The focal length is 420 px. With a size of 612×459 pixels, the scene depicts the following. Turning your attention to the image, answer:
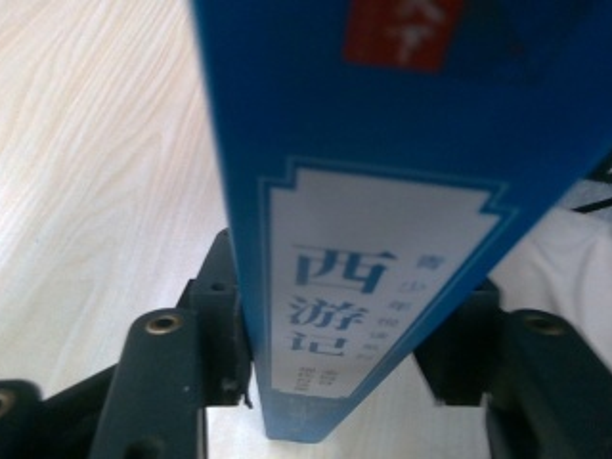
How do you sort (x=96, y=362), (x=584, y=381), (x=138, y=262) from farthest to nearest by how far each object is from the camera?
(x=138, y=262) → (x=96, y=362) → (x=584, y=381)

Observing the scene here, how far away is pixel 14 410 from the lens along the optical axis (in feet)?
0.178

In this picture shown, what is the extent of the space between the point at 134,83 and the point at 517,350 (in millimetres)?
357

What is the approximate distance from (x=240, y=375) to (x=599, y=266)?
0.353m

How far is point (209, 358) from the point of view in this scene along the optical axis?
0.249 ft

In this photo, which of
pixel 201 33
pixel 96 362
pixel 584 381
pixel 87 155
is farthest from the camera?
pixel 87 155

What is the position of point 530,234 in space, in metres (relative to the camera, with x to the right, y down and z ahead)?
(0.184, 0.004, 0.349)

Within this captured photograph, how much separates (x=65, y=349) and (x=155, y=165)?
0.136 metres

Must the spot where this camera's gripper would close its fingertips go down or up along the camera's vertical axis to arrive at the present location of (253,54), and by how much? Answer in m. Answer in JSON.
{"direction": "up", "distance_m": 0.022}

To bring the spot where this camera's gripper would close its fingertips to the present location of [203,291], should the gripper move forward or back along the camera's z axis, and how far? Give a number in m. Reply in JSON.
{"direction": "back", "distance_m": 0.038}

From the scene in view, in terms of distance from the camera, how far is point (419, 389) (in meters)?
0.225

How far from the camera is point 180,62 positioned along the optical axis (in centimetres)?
35.9

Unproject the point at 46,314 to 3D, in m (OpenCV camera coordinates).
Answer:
(-0.151, 0.049, 0.233)

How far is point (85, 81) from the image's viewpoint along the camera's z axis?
339mm

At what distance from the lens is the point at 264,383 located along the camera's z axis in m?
0.104

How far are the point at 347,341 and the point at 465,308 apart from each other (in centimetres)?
2.3

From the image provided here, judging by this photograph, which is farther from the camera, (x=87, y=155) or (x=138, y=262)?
(x=87, y=155)

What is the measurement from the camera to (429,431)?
0.700 feet

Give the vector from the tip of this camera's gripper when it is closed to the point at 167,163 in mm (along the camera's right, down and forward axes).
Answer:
(-105, -56, 184)

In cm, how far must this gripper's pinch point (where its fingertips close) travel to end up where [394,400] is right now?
14.1

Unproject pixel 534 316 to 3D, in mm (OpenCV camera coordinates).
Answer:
(39, 15, 72)

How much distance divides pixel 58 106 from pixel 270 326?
334mm

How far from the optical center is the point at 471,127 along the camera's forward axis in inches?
1.49

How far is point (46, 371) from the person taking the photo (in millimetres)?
216

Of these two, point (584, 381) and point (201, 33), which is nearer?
point (201, 33)

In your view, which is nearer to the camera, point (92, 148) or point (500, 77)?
point (500, 77)

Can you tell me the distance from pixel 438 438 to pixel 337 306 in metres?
0.183
